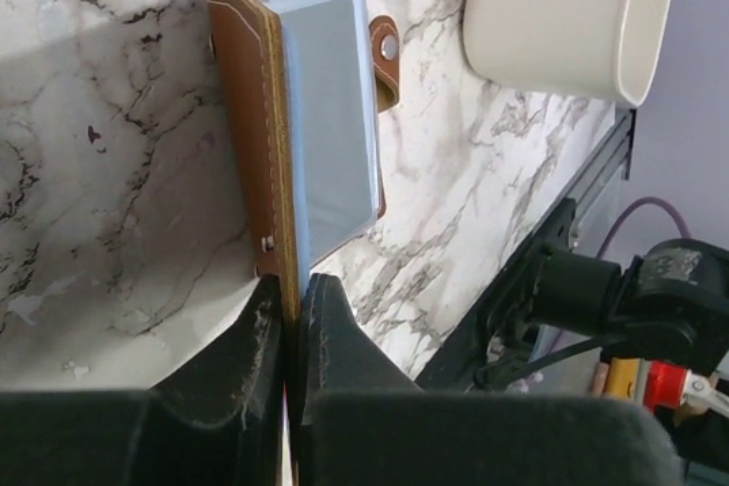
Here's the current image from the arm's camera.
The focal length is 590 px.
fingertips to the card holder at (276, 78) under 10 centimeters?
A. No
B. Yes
B.
